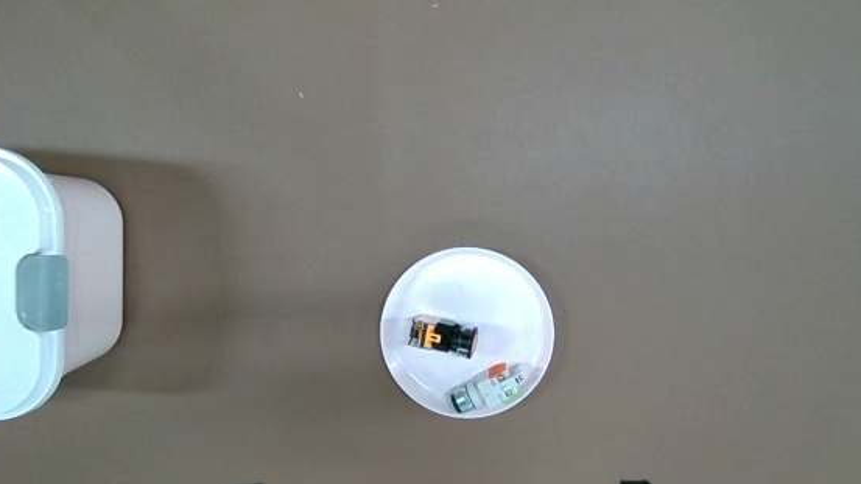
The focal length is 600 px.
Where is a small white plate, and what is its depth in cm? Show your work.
Position in the image: (480, 288)
Opposite edges: (380, 333), (553, 333)
Size in the image = 553 - 380 = 173 px
Real size: about 18.4 cm
Depth = focal length * real size / size in the image = 600 * 18.4 / 173 = 63.8 cm
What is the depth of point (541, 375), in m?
0.64
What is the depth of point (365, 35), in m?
0.62
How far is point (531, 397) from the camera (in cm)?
66.0
